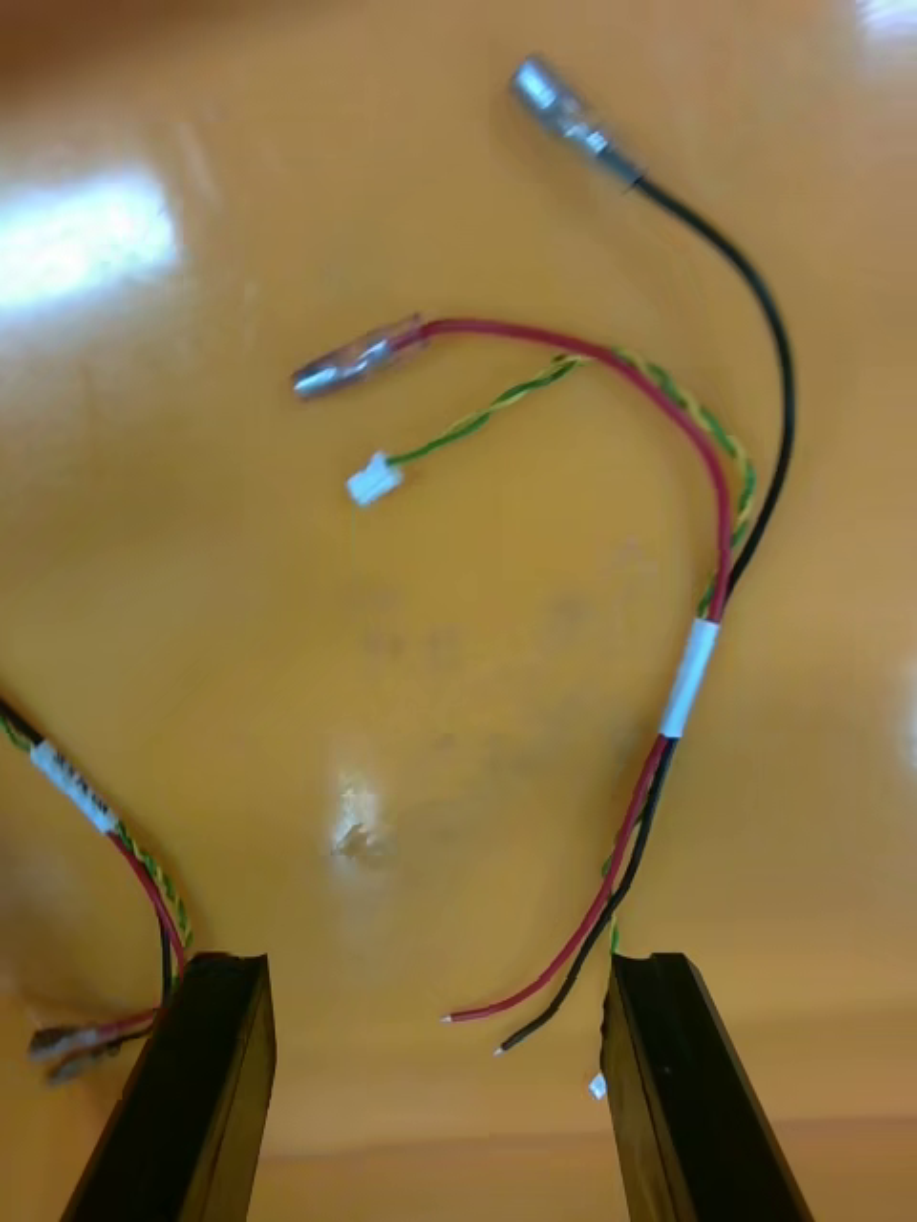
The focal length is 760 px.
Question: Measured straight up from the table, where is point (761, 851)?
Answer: About 0mm

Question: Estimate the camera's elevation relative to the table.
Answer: About 127mm

